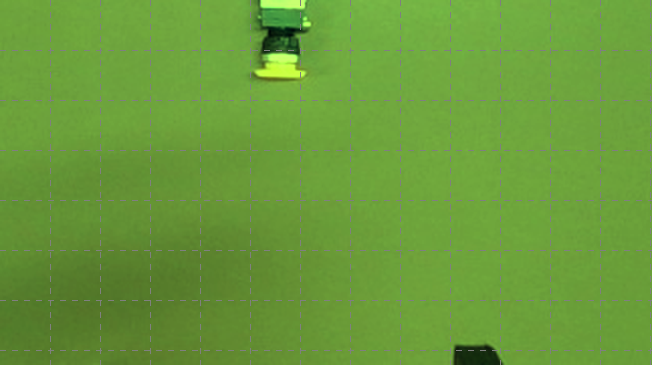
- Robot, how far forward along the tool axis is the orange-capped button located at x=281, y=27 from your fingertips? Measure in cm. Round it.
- 43 cm.
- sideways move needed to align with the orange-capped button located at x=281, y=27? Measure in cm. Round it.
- Right by 2 cm.
